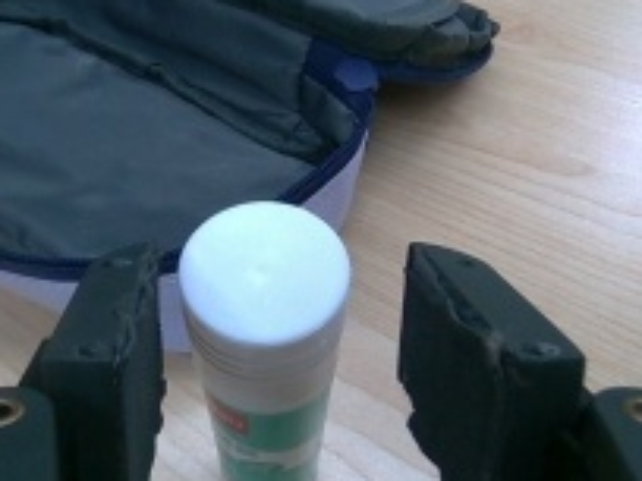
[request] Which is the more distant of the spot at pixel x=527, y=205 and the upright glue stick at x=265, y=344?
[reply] That would be the spot at pixel x=527, y=205.
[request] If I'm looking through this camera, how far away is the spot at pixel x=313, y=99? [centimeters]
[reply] Estimated at 22.5 centimeters.
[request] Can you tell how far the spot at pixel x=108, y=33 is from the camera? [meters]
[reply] The camera is 0.262 meters from the spot at pixel x=108, y=33.
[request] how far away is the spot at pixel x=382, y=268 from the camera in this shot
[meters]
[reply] I'd estimate 0.218 meters.
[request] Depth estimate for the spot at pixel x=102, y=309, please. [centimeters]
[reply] Depth: 8.0 centimeters.
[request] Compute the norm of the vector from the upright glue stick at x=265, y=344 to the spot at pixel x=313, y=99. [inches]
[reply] Straight line: 6.0 inches.
